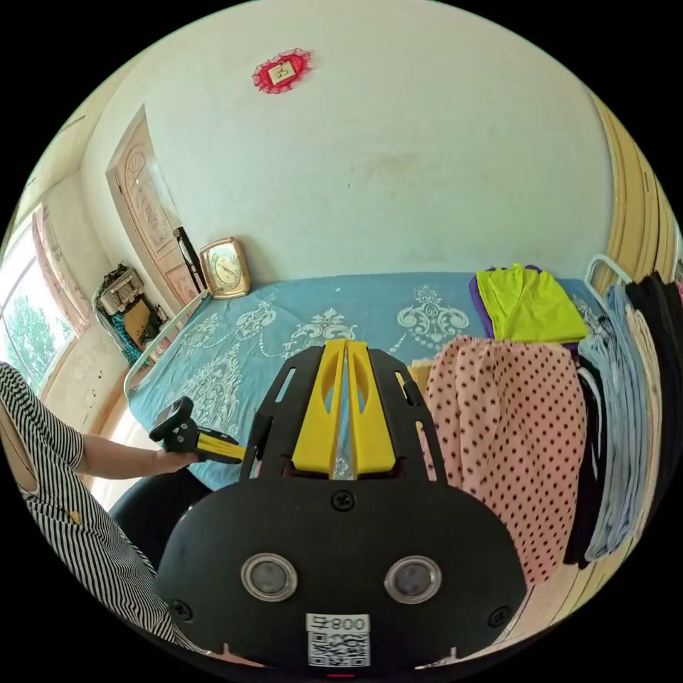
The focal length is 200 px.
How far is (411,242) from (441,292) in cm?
24.7

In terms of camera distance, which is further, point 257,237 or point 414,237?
point 257,237

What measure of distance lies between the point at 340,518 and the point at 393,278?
2.867 ft

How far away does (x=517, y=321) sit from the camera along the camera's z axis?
43.8cm

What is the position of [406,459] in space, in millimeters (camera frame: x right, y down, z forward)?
(23, 39, 60)

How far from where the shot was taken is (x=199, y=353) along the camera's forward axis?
78.3 centimetres

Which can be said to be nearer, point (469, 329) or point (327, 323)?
point (469, 329)

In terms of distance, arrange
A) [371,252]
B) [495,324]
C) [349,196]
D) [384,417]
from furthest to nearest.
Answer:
[371,252], [349,196], [495,324], [384,417]

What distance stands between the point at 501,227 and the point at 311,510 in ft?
3.186

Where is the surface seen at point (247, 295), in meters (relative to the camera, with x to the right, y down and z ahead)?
(-0.541, -0.289, 1.067)

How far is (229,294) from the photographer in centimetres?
111.6

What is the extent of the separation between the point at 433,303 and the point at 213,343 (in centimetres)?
94.1

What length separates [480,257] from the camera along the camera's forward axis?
675 mm

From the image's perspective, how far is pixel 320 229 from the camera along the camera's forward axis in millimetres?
800

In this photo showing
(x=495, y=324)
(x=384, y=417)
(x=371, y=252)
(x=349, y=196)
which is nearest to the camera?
(x=384, y=417)

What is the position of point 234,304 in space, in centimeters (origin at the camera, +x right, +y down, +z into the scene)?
(-61.6, -23.7, 104.3)

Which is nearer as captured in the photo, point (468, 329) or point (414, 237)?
point (468, 329)

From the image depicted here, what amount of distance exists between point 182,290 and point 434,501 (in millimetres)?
2369

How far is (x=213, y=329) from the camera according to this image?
35.57 inches

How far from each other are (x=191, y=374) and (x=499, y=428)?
0.964 metres

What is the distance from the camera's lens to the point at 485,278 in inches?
23.16

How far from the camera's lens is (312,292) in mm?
886

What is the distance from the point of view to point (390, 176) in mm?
562
